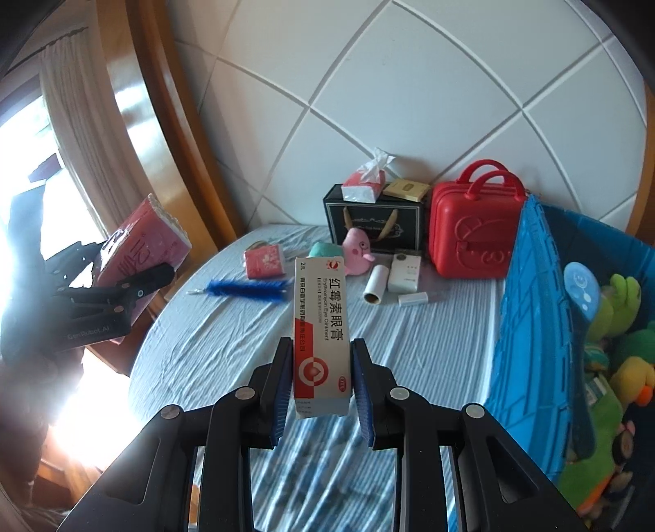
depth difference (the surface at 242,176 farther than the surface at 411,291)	32 centimeters
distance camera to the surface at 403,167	64 centimeters
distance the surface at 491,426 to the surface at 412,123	68 centimeters
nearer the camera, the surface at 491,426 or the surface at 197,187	The surface at 491,426
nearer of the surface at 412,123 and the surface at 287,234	The surface at 412,123
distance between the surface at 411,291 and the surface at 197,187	88 centimeters
